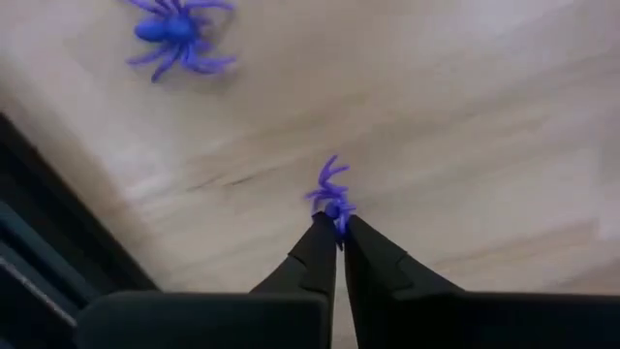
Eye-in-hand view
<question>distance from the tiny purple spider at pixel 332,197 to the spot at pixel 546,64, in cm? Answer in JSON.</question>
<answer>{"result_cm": 7.5}</answer>
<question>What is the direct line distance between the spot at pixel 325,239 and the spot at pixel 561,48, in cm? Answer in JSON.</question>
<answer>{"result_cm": 8.5}</answer>
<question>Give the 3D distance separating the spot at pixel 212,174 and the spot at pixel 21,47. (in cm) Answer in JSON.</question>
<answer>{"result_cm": 6.2}</answer>
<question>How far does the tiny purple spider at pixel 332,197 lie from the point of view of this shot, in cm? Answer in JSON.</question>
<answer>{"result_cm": 11.0}</answer>
